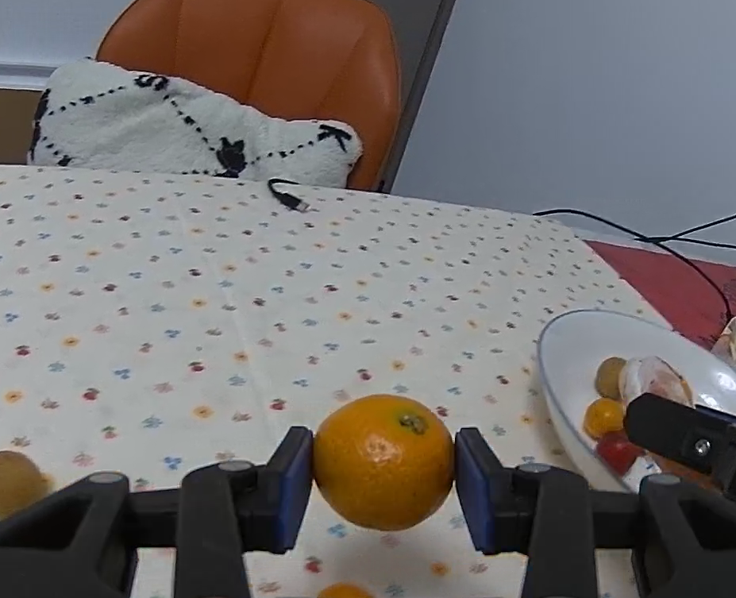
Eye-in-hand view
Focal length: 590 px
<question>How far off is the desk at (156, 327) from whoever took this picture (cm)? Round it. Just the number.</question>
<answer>29</answer>
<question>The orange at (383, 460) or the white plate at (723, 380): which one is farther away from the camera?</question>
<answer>white plate</answer>
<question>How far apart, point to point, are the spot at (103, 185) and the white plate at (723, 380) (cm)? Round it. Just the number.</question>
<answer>47</answer>
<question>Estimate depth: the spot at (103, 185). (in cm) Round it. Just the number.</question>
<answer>41</answer>
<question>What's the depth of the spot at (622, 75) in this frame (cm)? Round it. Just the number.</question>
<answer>110</answer>
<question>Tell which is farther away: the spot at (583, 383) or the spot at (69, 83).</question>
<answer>spot at (69, 83)</answer>
